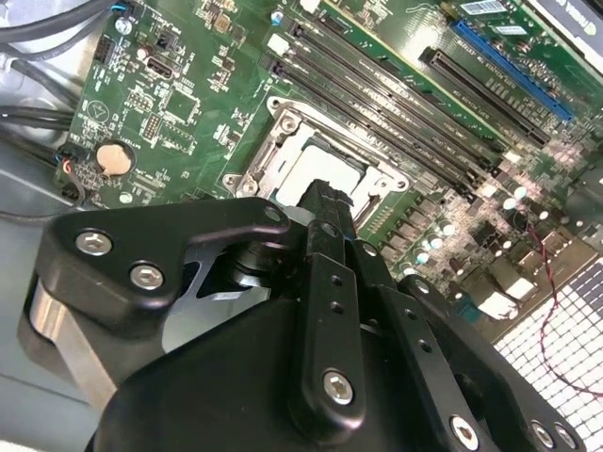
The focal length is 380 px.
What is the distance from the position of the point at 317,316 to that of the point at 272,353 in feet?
0.039

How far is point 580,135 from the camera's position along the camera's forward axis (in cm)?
22.5

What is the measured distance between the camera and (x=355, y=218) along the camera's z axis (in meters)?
0.246

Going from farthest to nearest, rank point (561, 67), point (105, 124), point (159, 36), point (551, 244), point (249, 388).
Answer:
point (551, 244)
point (105, 124)
point (159, 36)
point (561, 67)
point (249, 388)

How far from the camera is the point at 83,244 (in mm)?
68

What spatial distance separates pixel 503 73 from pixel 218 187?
0.180 metres

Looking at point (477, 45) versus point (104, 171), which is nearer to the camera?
point (477, 45)

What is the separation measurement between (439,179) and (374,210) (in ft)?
0.147

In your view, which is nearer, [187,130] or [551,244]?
[187,130]

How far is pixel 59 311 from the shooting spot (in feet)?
0.224

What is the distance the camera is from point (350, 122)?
0.718 ft

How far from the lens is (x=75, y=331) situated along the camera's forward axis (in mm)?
66

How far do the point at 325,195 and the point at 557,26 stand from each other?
10.4cm

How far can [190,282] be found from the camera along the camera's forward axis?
92 millimetres

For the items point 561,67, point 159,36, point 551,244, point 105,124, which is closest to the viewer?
point 561,67

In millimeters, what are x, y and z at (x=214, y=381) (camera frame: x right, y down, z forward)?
(-14, 26, 61)

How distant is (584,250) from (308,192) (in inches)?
7.56

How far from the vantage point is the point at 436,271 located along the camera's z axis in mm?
274

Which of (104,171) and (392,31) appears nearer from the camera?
(392,31)

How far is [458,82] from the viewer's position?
20.2 cm

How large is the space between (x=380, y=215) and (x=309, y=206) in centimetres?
11.1

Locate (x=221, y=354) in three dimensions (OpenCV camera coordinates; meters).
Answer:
(-0.014, 0.023, 0.066)

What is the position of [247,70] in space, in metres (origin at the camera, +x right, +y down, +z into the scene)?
(-0.029, -0.085, 0.205)
